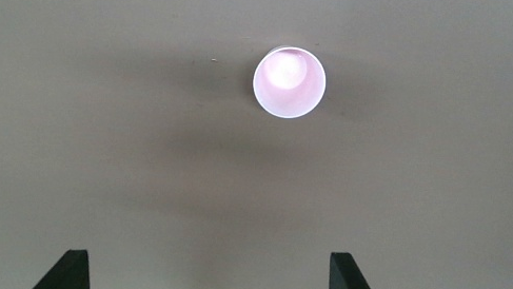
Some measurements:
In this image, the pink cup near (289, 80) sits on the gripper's right.
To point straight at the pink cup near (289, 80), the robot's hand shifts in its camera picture up.
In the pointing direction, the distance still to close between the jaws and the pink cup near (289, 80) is 35.6 cm.
